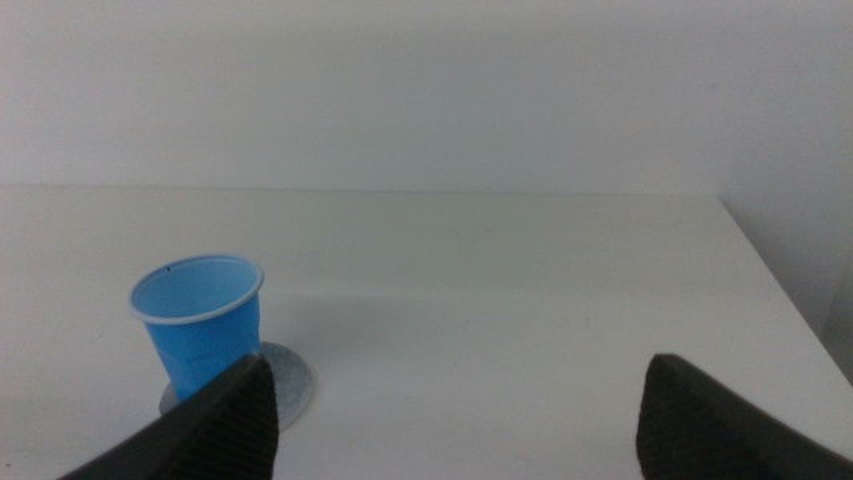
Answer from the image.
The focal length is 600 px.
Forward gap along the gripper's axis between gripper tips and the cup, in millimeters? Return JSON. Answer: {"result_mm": 222}
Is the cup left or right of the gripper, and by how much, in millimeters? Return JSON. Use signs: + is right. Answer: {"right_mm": -144}
